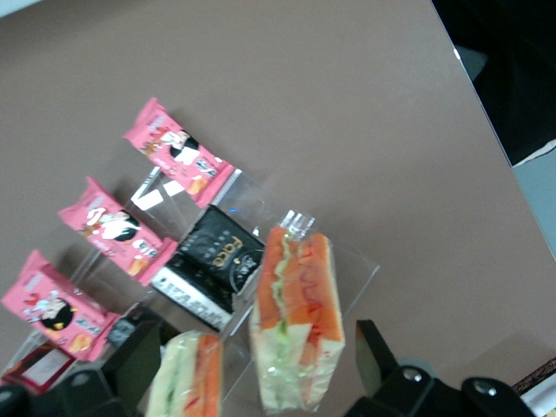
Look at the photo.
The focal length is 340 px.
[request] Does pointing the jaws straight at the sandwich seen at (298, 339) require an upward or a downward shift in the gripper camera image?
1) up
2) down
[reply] 2
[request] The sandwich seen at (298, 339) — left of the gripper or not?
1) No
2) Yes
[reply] 1
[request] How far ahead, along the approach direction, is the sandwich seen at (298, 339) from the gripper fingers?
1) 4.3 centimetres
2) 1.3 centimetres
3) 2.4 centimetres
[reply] 3
